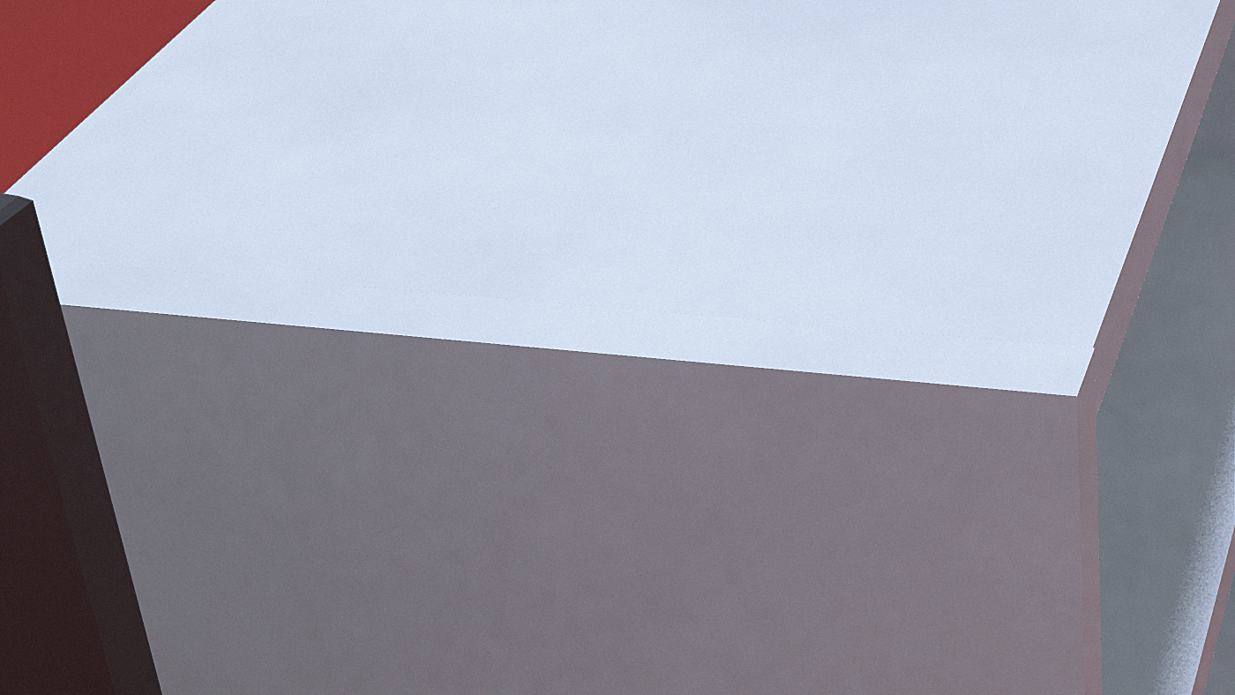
camera-to-pixel (934, 596) distance = 18.2 inches
pixel (705, 529) z distance from camera = 18.6 inches
pixel (1233, 606) distance from lens = 34.9 inches
